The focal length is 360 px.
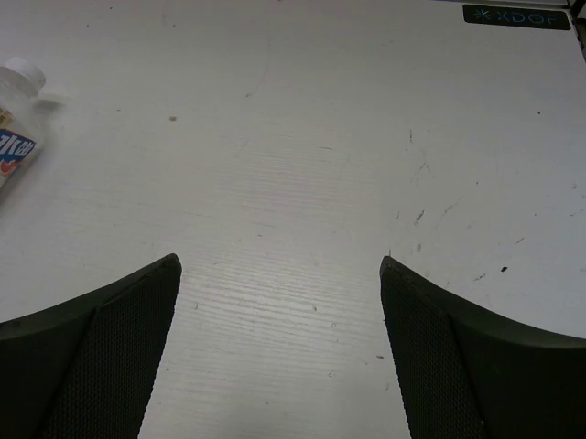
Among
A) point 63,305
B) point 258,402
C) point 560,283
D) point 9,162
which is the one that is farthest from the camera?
point 9,162

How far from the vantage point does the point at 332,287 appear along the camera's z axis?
0.826ft

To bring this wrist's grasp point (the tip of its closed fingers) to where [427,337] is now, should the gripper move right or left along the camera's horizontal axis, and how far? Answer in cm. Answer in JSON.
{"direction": "right", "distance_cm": 4.2}

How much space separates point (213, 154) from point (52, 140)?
150 mm

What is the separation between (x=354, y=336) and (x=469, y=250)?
10.8cm

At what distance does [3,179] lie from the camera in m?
0.283

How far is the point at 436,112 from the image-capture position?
1.076 feet

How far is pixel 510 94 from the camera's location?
13.26 inches

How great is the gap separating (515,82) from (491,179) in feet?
0.411

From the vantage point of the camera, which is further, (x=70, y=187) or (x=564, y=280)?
(x=70, y=187)

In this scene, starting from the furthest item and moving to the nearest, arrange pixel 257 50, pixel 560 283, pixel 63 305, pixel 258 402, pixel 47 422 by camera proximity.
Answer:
pixel 257 50, pixel 560 283, pixel 258 402, pixel 63 305, pixel 47 422

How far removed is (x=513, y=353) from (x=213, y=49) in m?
0.397

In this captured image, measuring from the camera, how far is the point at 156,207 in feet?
0.937

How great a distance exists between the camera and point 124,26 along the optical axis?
39.7 centimetres

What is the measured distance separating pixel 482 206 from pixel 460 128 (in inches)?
3.18

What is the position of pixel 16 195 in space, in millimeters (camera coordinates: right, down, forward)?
(-229, -25, 294)

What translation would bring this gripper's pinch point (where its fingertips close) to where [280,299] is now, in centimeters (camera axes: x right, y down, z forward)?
(-0.2, 3.5, 9.9)

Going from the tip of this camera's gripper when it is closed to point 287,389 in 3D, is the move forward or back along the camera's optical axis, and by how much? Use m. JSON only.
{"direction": "forward", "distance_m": 0.073}

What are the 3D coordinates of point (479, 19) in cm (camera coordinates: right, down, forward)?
(20.5, -22.6, 39.0)

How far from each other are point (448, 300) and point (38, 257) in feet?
0.949

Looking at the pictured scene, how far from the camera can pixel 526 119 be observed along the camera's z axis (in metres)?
0.322

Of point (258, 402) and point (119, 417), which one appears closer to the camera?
point (119, 417)

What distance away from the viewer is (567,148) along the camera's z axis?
306 mm

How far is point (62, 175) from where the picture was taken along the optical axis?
0.303 m

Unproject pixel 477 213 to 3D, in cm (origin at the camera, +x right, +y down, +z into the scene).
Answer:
(14.3, -0.9, 27.8)

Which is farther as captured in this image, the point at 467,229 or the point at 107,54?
the point at 107,54

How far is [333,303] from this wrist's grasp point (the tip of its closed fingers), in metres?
0.110
